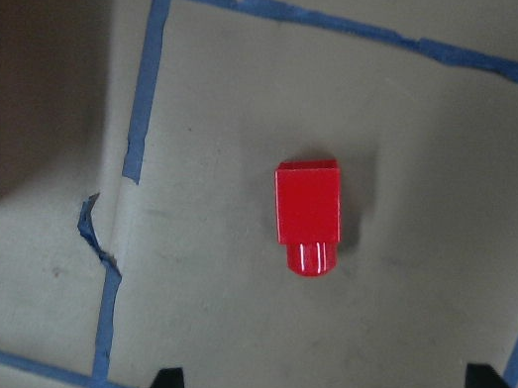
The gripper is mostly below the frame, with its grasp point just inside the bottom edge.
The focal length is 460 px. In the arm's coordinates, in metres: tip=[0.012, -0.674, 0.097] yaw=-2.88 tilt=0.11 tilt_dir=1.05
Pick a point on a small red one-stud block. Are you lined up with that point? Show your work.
Small red one-stud block: at (309, 217)
Where the gripper would land: (324, 282)
Gap right in the image ≈ -0.007 m
Gap up in the image ≈ 0.044 m
Image right, in the arm's axes = (cos(yaw), sin(yaw)) = (cos(-2.88), sin(-2.88)) = (-0.966, -0.259)
Image up, in the arm's axes = (-sin(yaw), cos(yaw)) = (0.259, -0.966)
Move = gap right · image right + gap up · image up = -0.007 · (-0.966, -0.259) + 0.044 · (0.259, -0.966) = (0.018, -0.041) m
Goal = tip + move = (0.012, -0.674) + (0.018, -0.041) = (0.030, -0.715) m
Length of the move = √(0.018² + (-0.041)²) = 0.045 m
Lined up (within 0.02 m)? 0.045 ≥ 0.02, so no
